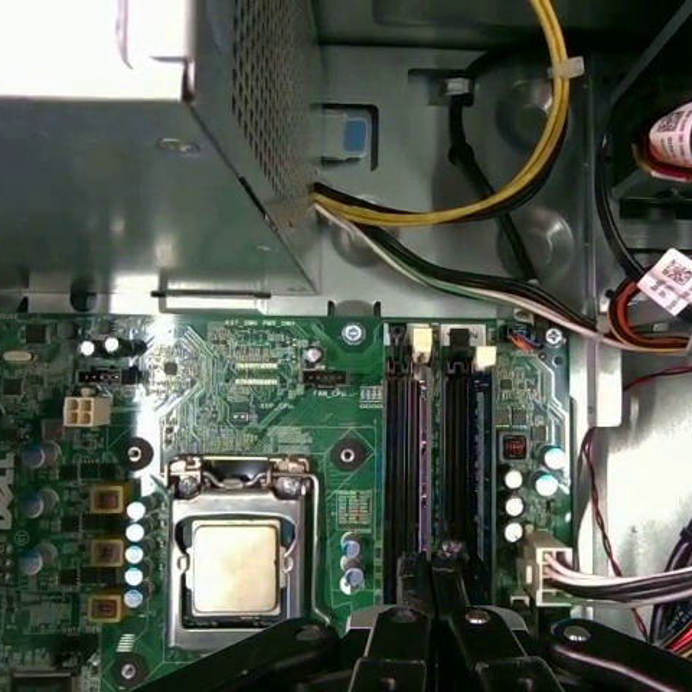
To set a sponge in the opposite half of the image from the square silver processor socket, should the robot put it in the left or right half?
Answer: Right
To retreat from the big green motherboard at (163, 486), should a gripper at the image's centre head left or right in the picture?
Answer: Right
